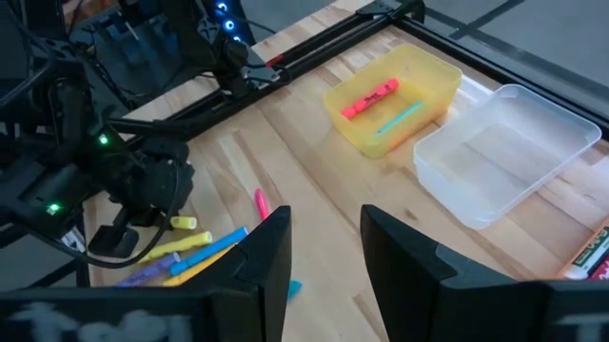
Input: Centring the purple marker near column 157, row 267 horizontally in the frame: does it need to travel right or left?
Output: Right.
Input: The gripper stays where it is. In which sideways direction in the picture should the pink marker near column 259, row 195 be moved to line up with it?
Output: Right.
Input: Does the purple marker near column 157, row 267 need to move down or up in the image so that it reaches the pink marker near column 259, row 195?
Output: Up.
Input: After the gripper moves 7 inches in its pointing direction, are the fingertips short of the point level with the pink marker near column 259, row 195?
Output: Yes.
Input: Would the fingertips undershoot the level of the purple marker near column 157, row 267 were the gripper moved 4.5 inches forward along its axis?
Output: Yes.
